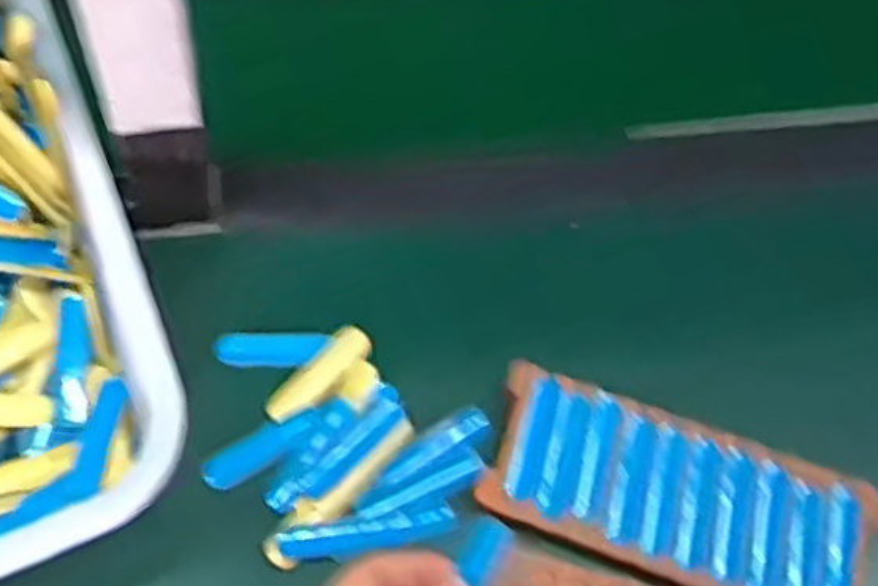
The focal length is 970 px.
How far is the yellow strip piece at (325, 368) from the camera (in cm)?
49.0
